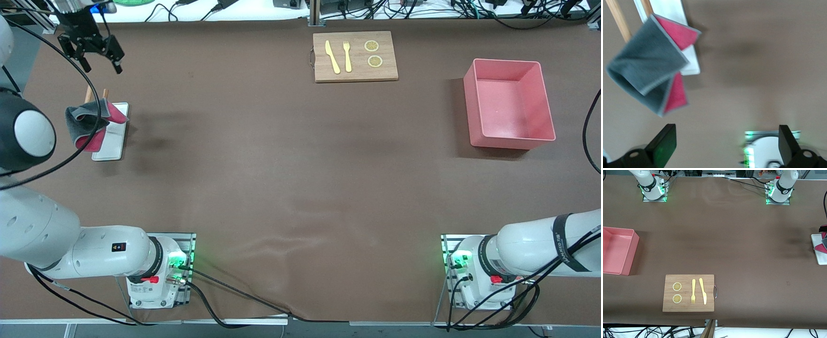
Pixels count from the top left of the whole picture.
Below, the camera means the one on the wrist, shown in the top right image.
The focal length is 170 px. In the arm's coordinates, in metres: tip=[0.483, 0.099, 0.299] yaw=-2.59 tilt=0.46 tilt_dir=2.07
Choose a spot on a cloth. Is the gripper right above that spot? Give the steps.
Cloth: at (648, 65)
Where the gripper would land: (737, 21)
Gap right in the image ≈ -0.159 m
Gap up in the image ≈ -0.028 m
Image right, in the arm's axes = (cos(yaw), sin(yaw)) = (cos(-2.59), sin(-2.59)) = (-0.852, -0.524)
Image up, in the arm's axes = (-sin(yaw), cos(yaw)) = (0.524, -0.852)
Move = gap right · image right + gap up · image up = -0.159 · (-0.852, -0.524) + (-0.028) · (0.524, -0.852) = (0.121, 0.107) m
Target = tip + move = (0.483, 0.099) + (0.121, 0.107) = (0.604, 0.206) m
Length of the move = √(0.121² + 0.107²) = 0.162 m
Lined up (within 0.02 m)? 0.162 ≥ 0.02, so no
